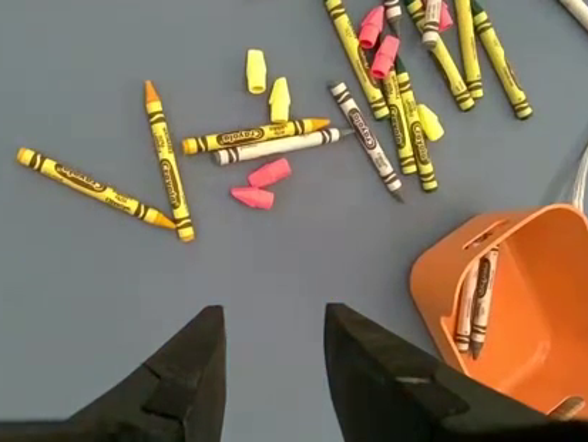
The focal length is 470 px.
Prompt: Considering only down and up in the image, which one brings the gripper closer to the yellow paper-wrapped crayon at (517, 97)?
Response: Up.

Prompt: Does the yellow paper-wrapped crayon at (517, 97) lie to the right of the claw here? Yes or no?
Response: Yes.

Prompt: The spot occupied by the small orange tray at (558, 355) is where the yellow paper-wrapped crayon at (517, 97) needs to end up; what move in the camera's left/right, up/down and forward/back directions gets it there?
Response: 5.1 cm right / 18.2 cm down / 3.3 cm forward.

